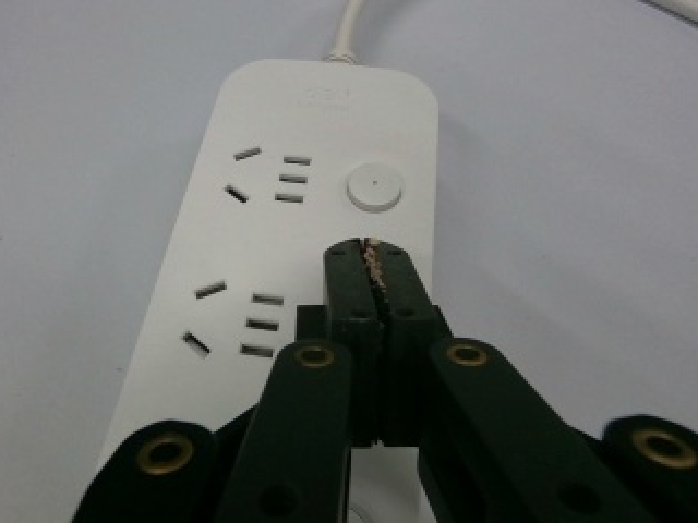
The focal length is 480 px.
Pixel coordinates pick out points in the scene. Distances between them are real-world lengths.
How much distance lies between the spot at (197, 382) and the spot at (502, 53), point to point? 18.0 centimeters
camera to the spot at (598, 240) distance pls 15.9 centimeters
is the round switch button @ (374, 188) closer than 6 centimeters to the camera no
Which is nearer to us in this shot, the strip @ (302, 219) or the spot at (5, 264)? the strip @ (302, 219)
